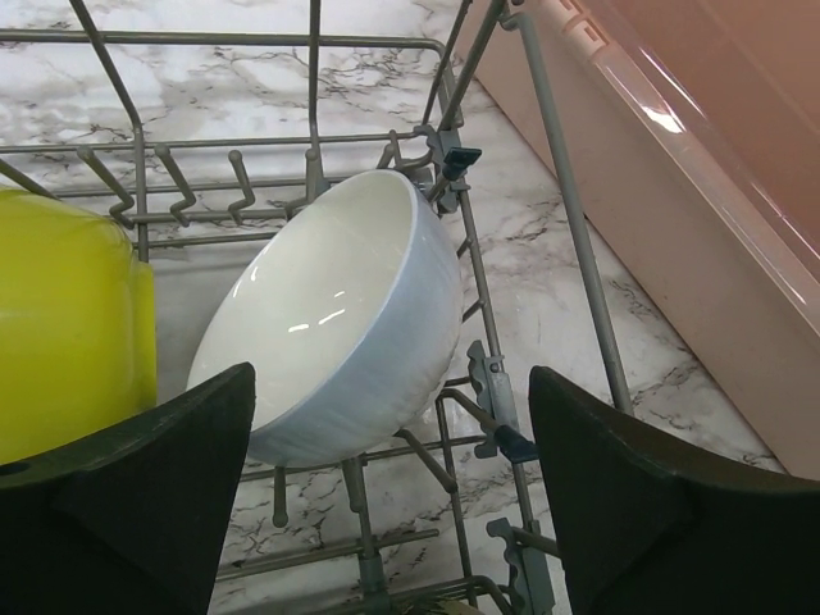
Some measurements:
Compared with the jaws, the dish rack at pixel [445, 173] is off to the right.
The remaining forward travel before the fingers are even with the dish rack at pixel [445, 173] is 3.7 inches.
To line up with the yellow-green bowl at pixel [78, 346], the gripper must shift left.
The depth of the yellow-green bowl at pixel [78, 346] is 5.9 inches.
